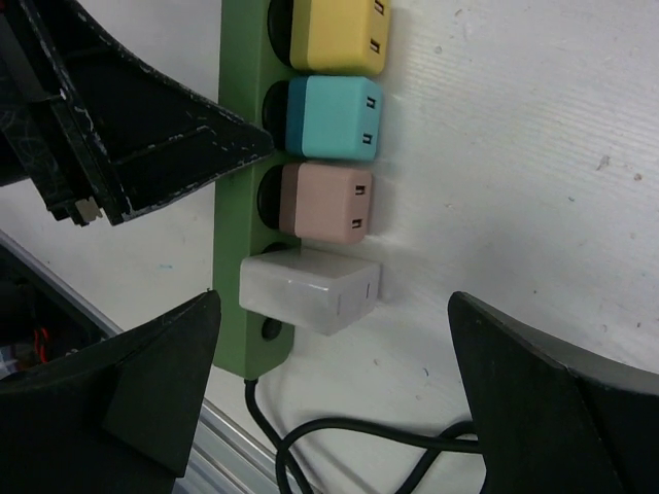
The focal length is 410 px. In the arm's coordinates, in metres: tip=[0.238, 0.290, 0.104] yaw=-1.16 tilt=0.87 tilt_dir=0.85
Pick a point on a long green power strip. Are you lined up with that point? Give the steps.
Long green power strip: at (250, 67)
Going straight down, the gripper lands at: (408, 267)
Gap right in the image ≈ -0.067 m
Gap up in the image ≈ 0.103 m
Image right, in the arm's axes = (cos(yaw), sin(yaw)) = (cos(-1.16), sin(-1.16)) = (0.399, -0.917)
Image up, in the arm's axes = (-sin(yaw), cos(yaw)) = (0.917, 0.399)
Move = gap right * image right + gap up * image up = -0.067 * (0.399, -0.917) + 0.103 * (0.917, 0.399) = (0.068, 0.103) m
Target = tip + move = (0.238, 0.290) + (0.068, 0.103) = (0.306, 0.393) m
Distance to move = sqrt(0.068^2 + 0.103^2) = 0.123 m
Lined up (within 0.02 m)? 0.123 >= 0.02, so no
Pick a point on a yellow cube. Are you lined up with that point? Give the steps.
Yellow cube: at (340, 36)
Going straight down, the gripper lands at: (408, 267)
Gap right in the image ≈ -0.025 m
Gap up in the image ≈ 0.116 m
Image right, in the arm's axes = (cos(yaw), sin(yaw)) = (cos(-1.16), sin(-1.16)) = (0.399, -0.917)
Image up, in the arm's axes = (-sin(yaw), cos(yaw)) = (0.917, 0.399)
Move = gap right * image right + gap up * image up = -0.025 * (0.399, -0.917) + 0.116 * (0.917, 0.399) = (0.096, 0.069) m
Target = tip + move = (0.238, 0.290) + (0.096, 0.069) = (0.334, 0.359) m
Distance to move = sqrt(0.096^2 + 0.069^2) = 0.118 m
Lined up (within 0.02 m)? 0.118 >= 0.02, so no
